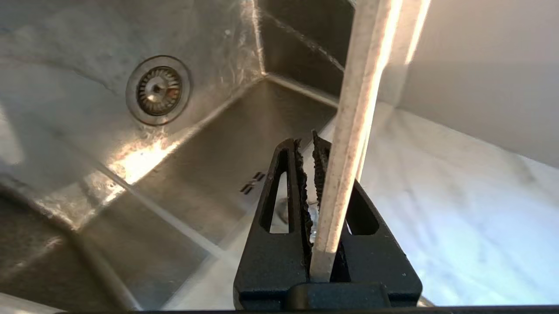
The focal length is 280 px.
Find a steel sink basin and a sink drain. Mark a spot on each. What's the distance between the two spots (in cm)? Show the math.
Steel sink basin: at (98, 256), depth ≈ 40.7 cm
Sink drain: at (158, 87), depth ≈ 45.2 cm
Difference across the image ≈ 26.7 cm
Depth difference = 45.2 − 40.7 = 4.5 cm
Total distance = √(difference across the image² + depth difference²) = √(26.7² + 4.5²) = 27.1 cm
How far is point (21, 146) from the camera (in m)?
0.337
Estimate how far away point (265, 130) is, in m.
0.544
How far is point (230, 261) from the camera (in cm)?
41.2
